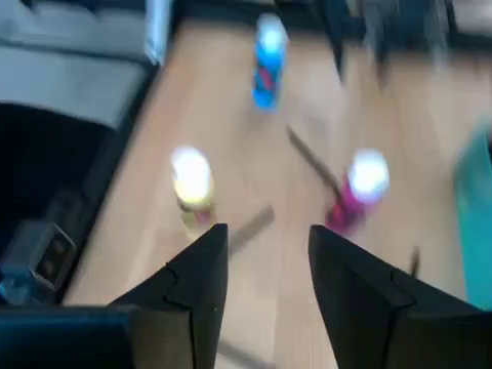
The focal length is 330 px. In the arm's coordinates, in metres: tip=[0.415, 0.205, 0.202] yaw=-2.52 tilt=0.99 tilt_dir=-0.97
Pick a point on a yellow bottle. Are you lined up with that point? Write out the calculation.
Yellow bottle: pixel (192, 185)
Spot straight below the gripper: (246, 350)
Offset right in the picture ≈ -0.046 m
Offset up in the picture ≈ 0.103 m
Picture right, in the arm's axes = (cos(yaw), sin(yaw)) = (cos(-2.52), sin(-2.52)) = (-0.813, -0.582)
Picture up, in the arm's axes = (-sin(yaw), cos(yaw)) = (0.582, -0.813)
Move = offset right × picture right + offset up × picture up = -0.046 × (-0.813, -0.582) + 0.103 × (0.582, -0.813) = (0.097, -0.057) m
Target = tip + move = (0.415, 0.205) + (0.097, -0.057) = (0.512, 0.148) m
Length of the move = √(0.097² + (-0.057)²) = 0.113 m
Lined up (within 0.02 m)? 0.113 ≥ 0.02, so no
